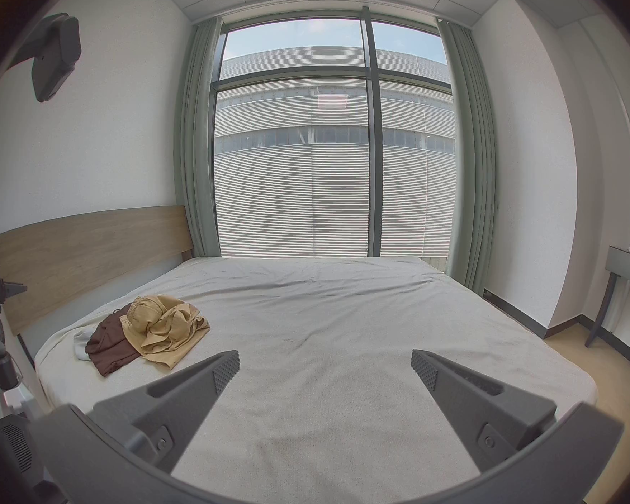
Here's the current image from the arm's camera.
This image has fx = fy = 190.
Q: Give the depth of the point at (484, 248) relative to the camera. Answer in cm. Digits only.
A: 124.0
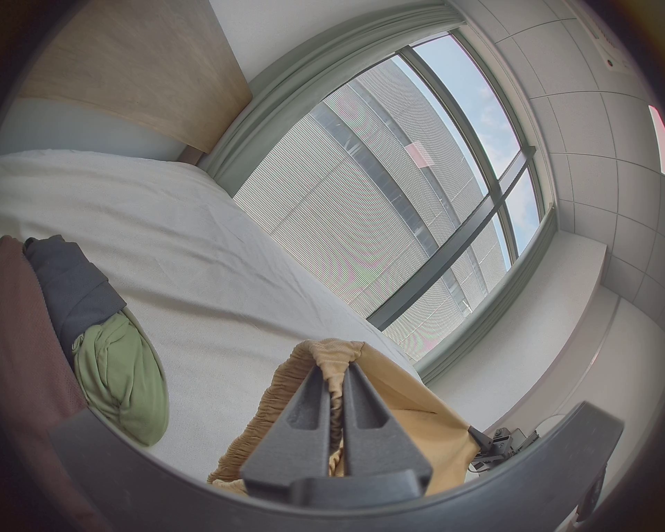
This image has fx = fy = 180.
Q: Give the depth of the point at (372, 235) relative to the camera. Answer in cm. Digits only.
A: 119.1
